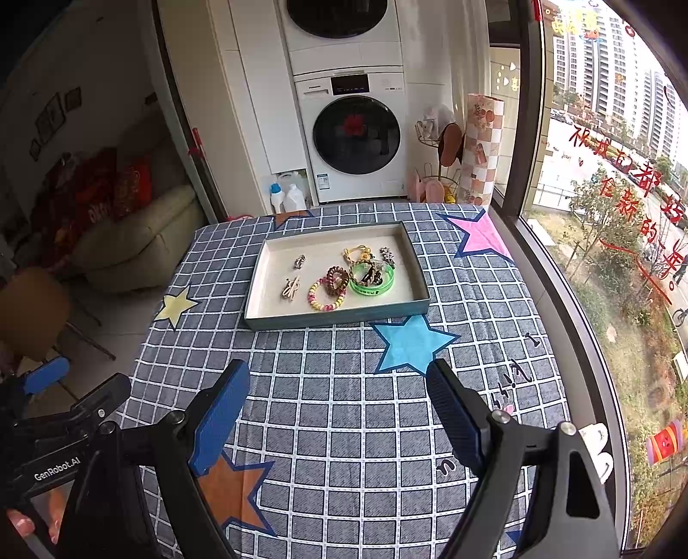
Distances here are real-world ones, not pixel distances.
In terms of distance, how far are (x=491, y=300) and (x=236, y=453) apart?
1.507ft

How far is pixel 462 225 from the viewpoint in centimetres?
53.5

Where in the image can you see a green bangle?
(372,285)

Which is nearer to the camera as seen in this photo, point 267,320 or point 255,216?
point 267,320

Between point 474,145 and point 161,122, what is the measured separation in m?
1.701

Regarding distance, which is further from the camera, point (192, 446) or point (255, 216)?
point (255, 216)

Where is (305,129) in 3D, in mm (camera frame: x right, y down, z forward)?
(-178, -937, 1291)

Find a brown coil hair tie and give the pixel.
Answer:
(336, 279)

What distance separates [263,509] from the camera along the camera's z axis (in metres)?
0.238

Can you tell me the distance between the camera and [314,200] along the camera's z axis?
1681 millimetres

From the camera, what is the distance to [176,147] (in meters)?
1.062

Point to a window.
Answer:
(610, 172)

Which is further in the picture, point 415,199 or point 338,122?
point 415,199

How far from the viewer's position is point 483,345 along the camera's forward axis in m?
0.346

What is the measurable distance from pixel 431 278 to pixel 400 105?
4.020 feet

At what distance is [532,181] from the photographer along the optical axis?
0.940 metres

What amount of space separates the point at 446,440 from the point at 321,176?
1.566m

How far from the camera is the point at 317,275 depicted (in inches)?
18.99

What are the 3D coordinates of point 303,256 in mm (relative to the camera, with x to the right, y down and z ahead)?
(-65, -74, 513)

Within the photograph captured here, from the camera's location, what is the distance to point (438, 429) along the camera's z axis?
283 mm
